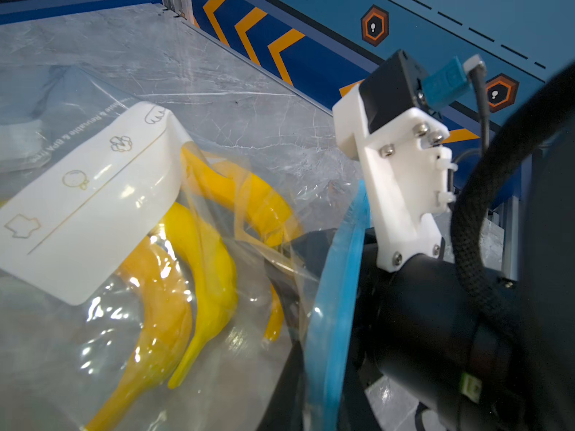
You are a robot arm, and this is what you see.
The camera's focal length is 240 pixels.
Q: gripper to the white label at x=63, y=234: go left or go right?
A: Going by the photo, left.
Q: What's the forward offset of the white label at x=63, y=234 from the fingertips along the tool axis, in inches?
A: Looks like 2.7 in.
